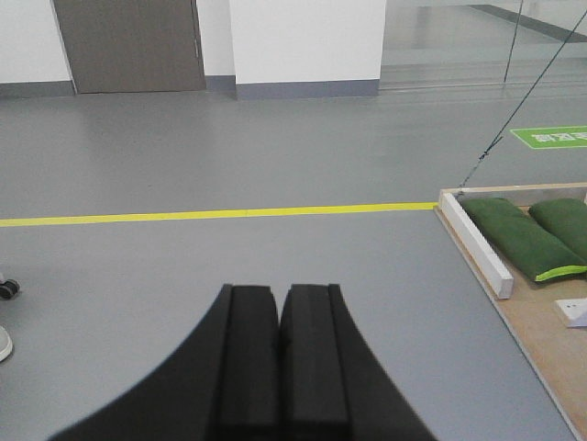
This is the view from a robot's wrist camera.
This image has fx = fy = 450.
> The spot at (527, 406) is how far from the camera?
about 106 centimeters
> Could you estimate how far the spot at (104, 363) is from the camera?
about 122 centimeters
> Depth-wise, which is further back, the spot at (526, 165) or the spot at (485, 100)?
the spot at (485, 100)
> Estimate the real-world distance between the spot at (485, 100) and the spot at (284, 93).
about 128 centimeters
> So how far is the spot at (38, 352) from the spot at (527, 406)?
about 126 centimeters
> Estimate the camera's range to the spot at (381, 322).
about 131 centimeters
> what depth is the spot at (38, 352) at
about 126 centimeters
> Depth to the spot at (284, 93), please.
about 304 centimeters
